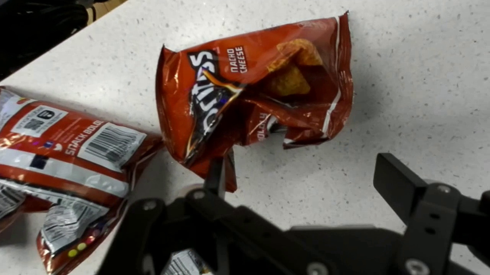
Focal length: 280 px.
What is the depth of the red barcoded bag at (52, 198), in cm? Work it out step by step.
Actual span ≈ 10.4 cm
Edge pixels: (37, 248), (80, 113)
Span in the image = √((80 − 37)² + (248 − 113)²) = 142 px
Depth = focal length × actual span ÷ span in the image = 280 × 10.4 ÷ 142 = 20.5 cm
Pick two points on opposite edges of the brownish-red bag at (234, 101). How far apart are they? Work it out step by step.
Actual span ≈ 13.4 cm
Edge pixels: (159, 116), (351, 80)
Span in the image = √((351 − 159)² + (116 − 80)²) = 195 px
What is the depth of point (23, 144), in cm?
20.6
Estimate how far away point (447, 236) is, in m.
0.08
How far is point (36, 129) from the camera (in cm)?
21.3
